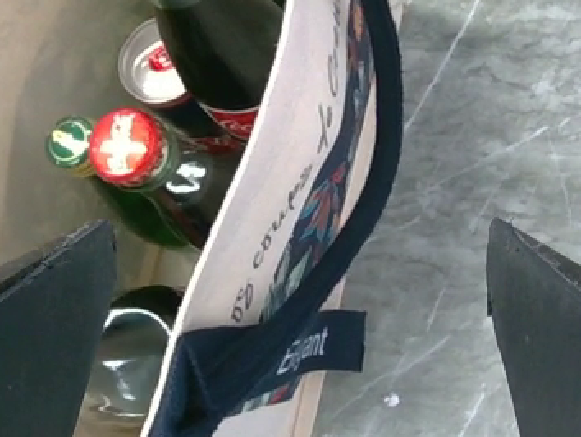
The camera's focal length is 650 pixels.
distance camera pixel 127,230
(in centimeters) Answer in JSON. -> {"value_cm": 44.3}
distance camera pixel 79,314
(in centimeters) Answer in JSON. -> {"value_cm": 13.4}
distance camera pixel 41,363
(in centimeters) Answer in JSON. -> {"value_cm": 11.7}
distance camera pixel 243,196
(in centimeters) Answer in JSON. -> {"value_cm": 20.1}
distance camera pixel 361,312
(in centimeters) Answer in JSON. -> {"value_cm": 42.1}
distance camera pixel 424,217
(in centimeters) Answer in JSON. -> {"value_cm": 43.8}
